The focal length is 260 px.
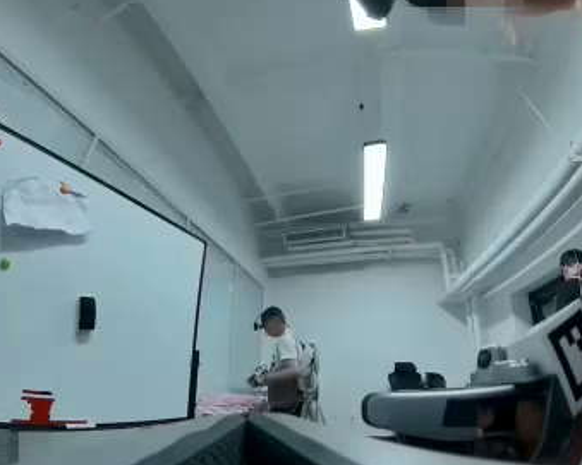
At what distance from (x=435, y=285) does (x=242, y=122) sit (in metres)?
3.949

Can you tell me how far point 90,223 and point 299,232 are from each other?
4100 mm

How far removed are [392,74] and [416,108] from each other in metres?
0.545

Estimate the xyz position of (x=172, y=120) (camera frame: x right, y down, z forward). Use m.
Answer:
(-1.134, -1.172, 2.414)

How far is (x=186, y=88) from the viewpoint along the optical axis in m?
2.585

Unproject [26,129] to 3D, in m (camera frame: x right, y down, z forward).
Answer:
(-1.268, -0.615, 0.895)

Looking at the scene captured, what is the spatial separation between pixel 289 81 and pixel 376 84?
35.62 inches

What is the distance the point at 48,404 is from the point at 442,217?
5362mm

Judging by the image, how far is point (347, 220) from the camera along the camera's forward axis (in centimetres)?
471.3

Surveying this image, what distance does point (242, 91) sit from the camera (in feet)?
8.843

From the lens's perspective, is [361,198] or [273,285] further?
[273,285]

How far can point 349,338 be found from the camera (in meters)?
4.012

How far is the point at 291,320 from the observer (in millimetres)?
4341

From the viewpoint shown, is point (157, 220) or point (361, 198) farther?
point (361, 198)

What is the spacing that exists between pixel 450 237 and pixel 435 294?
109.5cm

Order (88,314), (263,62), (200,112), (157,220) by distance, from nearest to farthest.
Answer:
(88,314) → (157,220) → (263,62) → (200,112)

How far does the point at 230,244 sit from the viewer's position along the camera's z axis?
339.2 cm

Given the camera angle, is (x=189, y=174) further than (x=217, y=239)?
No

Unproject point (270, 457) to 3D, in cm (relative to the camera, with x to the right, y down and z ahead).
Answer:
(-0.4, 8.0, 7.1)

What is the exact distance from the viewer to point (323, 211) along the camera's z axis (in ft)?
14.264

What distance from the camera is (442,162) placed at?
3.528 m

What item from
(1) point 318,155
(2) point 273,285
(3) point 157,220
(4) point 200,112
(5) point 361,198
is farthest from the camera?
(2) point 273,285

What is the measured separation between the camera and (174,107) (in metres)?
2.498
